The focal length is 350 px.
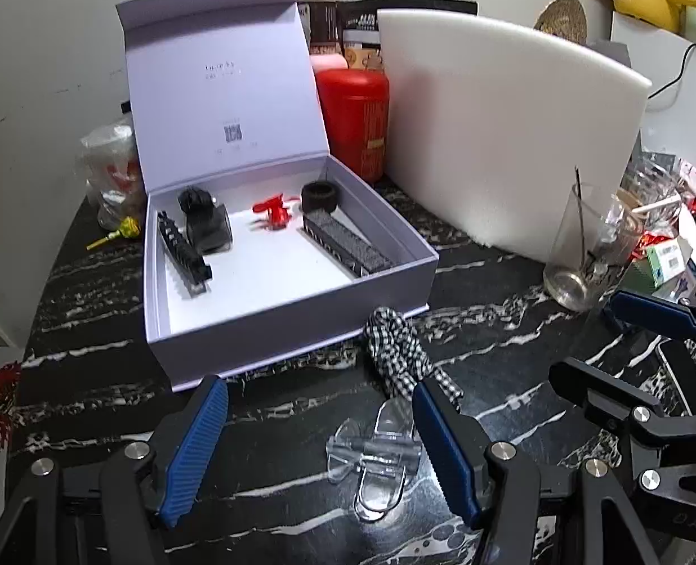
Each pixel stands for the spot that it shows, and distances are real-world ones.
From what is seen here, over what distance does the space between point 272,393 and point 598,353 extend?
11.96 inches

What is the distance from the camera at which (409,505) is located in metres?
0.18

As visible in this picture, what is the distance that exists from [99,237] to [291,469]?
0.39 meters

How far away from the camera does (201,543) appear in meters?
0.15

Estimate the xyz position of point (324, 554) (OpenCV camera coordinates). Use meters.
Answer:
(-0.010, 0.158, 0.155)

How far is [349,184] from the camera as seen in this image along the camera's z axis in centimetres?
37.3

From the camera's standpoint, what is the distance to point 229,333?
217 mm

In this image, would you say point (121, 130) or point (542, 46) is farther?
point (121, 130)

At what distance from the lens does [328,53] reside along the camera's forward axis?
0.43 meters

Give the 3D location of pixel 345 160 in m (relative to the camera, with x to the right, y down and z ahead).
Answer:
(-0.001, -0.158, 0.430)

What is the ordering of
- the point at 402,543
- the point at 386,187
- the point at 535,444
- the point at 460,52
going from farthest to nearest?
the point at 386,187 > the point at 460,52 > the point at 535,444 > the point at 402,543

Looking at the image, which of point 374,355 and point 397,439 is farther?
point 374,355

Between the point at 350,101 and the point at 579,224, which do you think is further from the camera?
the point at 350,101

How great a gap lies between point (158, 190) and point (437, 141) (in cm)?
32.1

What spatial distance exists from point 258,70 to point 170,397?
363mm

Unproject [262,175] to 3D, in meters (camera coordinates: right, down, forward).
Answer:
(-0.098, -0.127, 0.384)

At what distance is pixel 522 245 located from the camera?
0.36 m

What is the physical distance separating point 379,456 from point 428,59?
15.04 inches

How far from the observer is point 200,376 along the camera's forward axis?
0.23 meters

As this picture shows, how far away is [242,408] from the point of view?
22.4 centimetres

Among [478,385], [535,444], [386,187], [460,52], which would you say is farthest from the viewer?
[386,187]

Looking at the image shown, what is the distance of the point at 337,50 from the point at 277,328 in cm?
44.6

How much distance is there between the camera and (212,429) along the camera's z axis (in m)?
0.09
